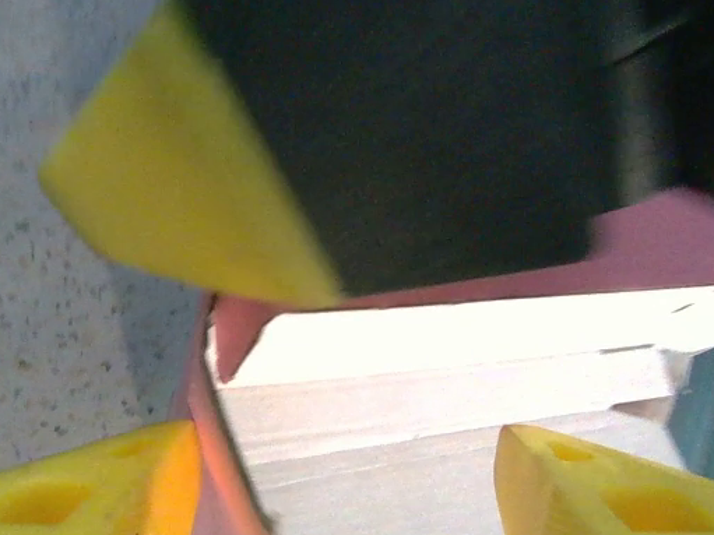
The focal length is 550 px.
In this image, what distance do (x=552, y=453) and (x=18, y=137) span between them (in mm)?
219

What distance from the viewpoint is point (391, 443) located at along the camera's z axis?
210 millimetres

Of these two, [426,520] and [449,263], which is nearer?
[449,263]

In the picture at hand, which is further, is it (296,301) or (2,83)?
(2,83)

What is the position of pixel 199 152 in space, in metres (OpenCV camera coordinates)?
(-0.015, -0.011, 0.050)

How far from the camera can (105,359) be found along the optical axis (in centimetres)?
18.3

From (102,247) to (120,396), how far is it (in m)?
0.125

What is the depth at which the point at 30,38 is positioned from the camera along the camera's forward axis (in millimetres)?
228

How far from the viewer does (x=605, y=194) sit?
0.060m

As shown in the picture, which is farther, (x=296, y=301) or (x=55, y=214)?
(x=55, y=214)

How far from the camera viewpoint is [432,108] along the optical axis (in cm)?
5.0

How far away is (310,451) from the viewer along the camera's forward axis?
0.644 feet

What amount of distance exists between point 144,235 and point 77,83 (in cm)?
20.3

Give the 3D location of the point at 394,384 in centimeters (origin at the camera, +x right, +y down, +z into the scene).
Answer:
(1.5, 4.7, 22.2)

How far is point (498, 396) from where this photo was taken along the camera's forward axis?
0.239 meters

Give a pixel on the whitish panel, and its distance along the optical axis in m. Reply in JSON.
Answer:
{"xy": [424, 394], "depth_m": 0.225}

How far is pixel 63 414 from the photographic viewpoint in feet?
0.560

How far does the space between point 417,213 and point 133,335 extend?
6.37 inches
